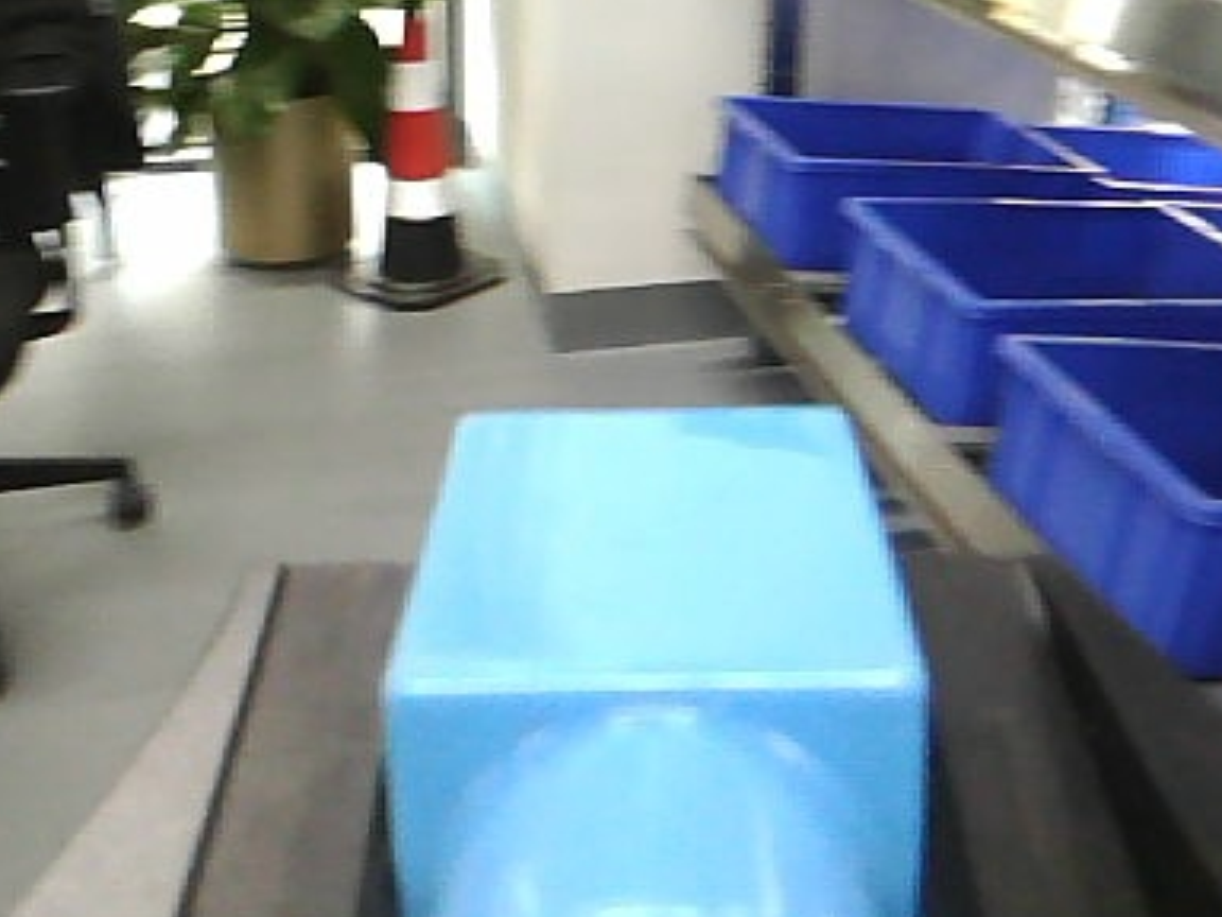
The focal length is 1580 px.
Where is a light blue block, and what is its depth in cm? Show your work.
Location: (657, 695)
Opposite edges: (389, 735), (924, 735)
Apparent span = 924 - 389 = 535 px
Physical span ~ 3.0 cm
Depth = focal length * physical span / apparent span = 1580 * 3.0 / 535 = 8.9 cm
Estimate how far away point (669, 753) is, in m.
0.085
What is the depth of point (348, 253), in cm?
292.6
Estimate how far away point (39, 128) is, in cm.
183.2
